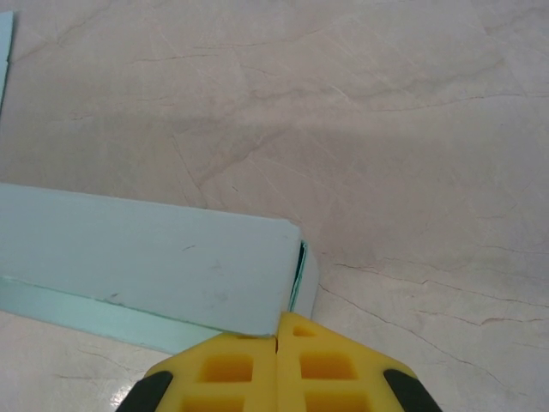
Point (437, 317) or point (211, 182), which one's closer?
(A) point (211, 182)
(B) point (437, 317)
B
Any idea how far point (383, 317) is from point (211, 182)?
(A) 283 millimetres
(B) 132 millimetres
B
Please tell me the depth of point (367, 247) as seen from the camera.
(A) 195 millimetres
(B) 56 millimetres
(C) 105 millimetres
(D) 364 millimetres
A
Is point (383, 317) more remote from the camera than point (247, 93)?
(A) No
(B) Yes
A
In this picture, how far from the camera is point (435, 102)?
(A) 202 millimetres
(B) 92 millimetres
A
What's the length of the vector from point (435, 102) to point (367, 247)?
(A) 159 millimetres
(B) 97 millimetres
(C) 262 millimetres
B
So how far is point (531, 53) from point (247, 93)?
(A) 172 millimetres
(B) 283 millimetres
A
